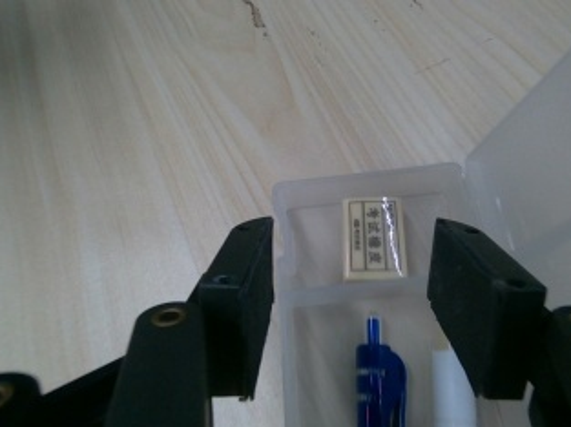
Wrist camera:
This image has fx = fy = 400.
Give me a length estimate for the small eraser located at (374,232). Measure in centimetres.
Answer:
Best guess, 3.1 cm.
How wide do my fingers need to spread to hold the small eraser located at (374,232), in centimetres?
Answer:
2.2 cm, roughly.
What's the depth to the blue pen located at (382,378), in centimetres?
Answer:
Roughly 12.7 cm from the viewpoint.
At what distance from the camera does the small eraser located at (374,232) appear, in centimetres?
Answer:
It's 14.5 cm away.
